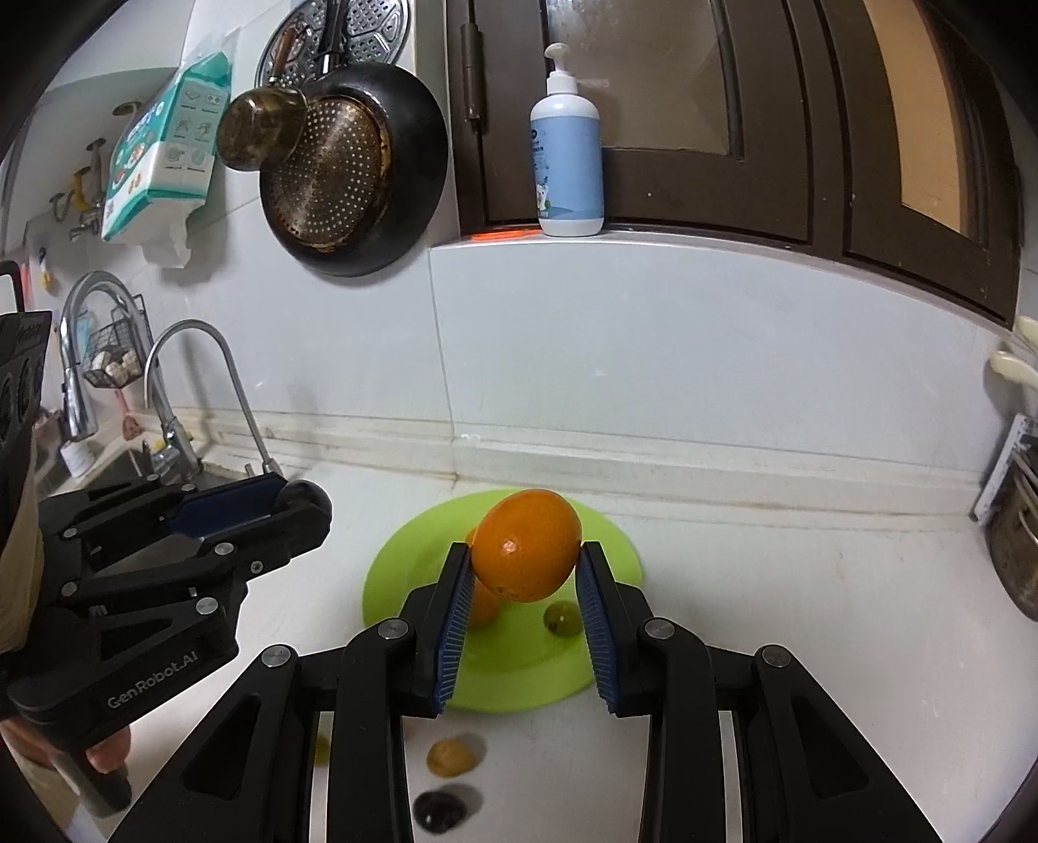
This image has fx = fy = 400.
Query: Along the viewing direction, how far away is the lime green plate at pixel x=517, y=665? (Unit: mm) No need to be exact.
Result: 245 mm.
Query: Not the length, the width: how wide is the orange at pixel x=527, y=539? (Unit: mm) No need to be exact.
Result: Probably around 33 mm.
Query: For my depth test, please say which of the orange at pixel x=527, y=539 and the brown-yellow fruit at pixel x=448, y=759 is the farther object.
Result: I'd go with the brown-yellow fruit.
